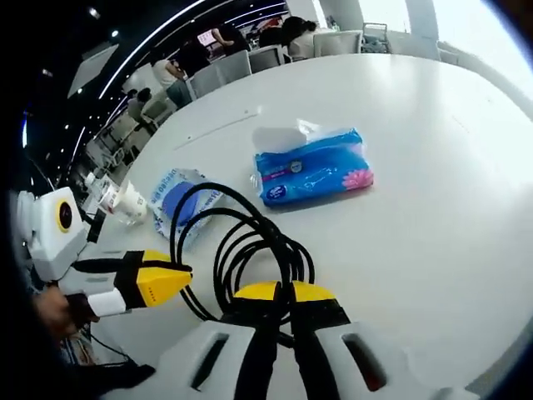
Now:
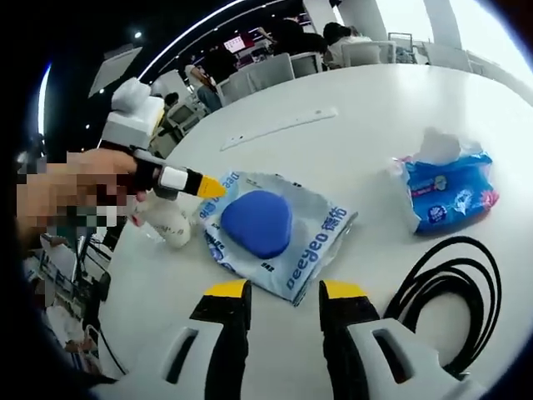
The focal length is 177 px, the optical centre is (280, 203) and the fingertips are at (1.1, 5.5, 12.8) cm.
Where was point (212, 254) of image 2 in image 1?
[155, 226]
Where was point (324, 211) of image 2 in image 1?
[212, 193]
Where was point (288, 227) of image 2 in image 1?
[192, 207]
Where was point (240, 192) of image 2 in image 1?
[175, 183]
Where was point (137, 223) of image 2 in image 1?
[112, 211]
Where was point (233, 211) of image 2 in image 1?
[167, 196]
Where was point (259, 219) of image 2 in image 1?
[179, 201]
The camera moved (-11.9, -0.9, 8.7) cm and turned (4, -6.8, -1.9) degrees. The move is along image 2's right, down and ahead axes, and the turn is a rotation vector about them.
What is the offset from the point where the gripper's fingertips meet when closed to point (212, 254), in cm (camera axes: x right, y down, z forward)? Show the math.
In image 1: (155, 226)
Lens distortion: too large to triangulate
Depth by eye ≈ 20.4 cm
Right of the camera ≈ -8.5 cm
Down from the camera ≈ 6.4 cm
From the fingertips = (right, down, depth) - fingertips = (-8.5, 6.4, 20.4) - (1.1, 5.5, 12.8) = (-9.6, 0.9, 7.6) cm
Between the fingers? no
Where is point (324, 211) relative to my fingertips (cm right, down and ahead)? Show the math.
In image 1: (212, 193)
Lens distortion: too large to triangulate
Depth by eye ≈ 17.6 cm
Right of the camera ≈ 4.5 cm
Down from the camera ≈ 0.7 cm
From the fingertips = (right, down, depth) - fingertips = (4.5, 0.7, 17.6) - (1.1, 5.5, 12.8) = (3.4, -4.8, 4.8) cm
Between the fingers? no
